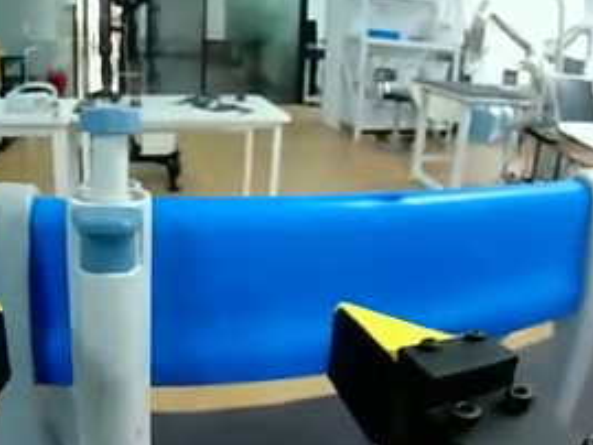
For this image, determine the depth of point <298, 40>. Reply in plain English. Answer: From where the picture was taken, point <298, 40> is about 566.7 centimeters away.
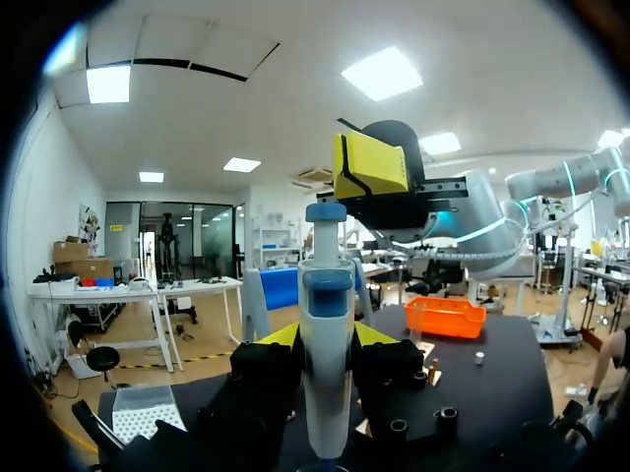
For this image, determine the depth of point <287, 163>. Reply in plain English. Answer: From where the picture was taken, point <287, 163> is about 380.5 centimeters away.
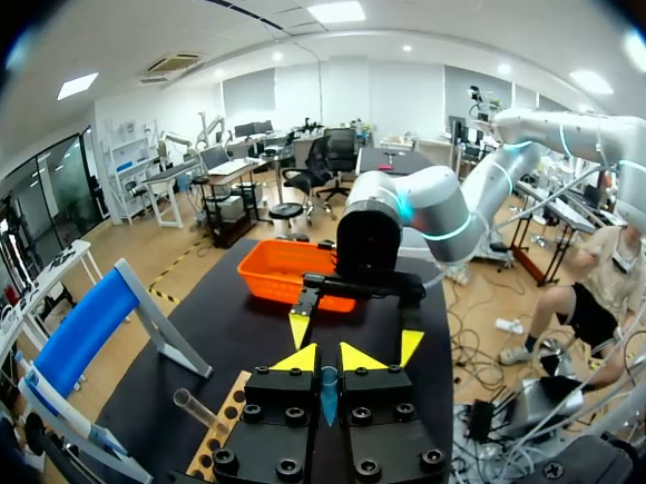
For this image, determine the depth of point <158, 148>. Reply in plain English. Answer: From where the picture was taken, point <158, 148> is about 213.0 centimeters away.
